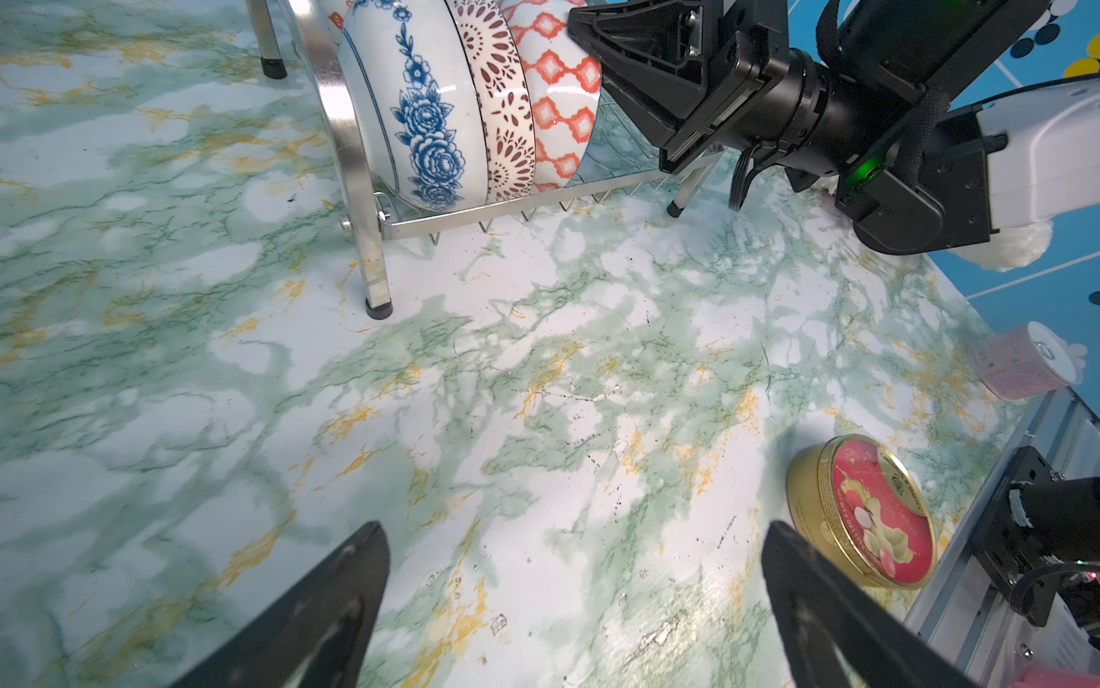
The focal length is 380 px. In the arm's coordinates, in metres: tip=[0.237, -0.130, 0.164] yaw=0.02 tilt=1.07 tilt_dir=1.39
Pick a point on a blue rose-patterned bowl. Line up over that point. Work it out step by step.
Blue rose-patterned bowl: at (403, 53)
Where the gripper would land: (476, 566)
Gap right in the image: about -0.077 m
Gap up in the image: about 0.180 m
Image right, in the arm's axes = (cos(yaw), sin(yaw)) = (cos(0.02), sin(0.02)) = (1.000, 0.020)
Image up, in the arm's axes = (-sin(yaw), cos(yaw)) = (-0.020, 1.000)
Move = gap right * image right + gap up * image up = -0.077 * (1.000, 0.020) + 0.180 * (-0.020, 1.000) = (-0.081, 0.178) m
Target = tip + move = (0.237, -0.130) + (-0.081, 0.178) = (0.156, 0.048) m
Distance to move = sqrt((-0.081)^2 + 0.178^2) = 0.196 m
Lined up before the move (within 0.02 m)? 0.196 >= 0.02, so no
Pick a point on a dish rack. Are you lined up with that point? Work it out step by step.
Dish rack: at (620, 159)
Where the gripper would land: (476, 566)
Gap right in the image: about 0.115 m
Gap up in the image: about 0.378 m
Image right, in the arm's axes = (cos(yaw), sin(yaw)) = (cos(0.02), sin(0.02)) = (1.000, 0.020)
Image up, in the arm's axes = (-sin(yaw), cos(yaw)) = (-0.020, 1.000)
Move = gap right * image right + gap up * image up = 0.115 * (1.000, 0.020) + 0.378 * (-0.020, 1.000) = (0.107, 0.380) m
Target = tip + move = (0.237, -0.130) + (0.107, 0.380) = (0.344, 0.250) m
Distance to move = sqrt(0.107^2 + 0.380^2) = 0.395 m
Lined up (within 0.02 m)? 0.395 >= 0.02, so no
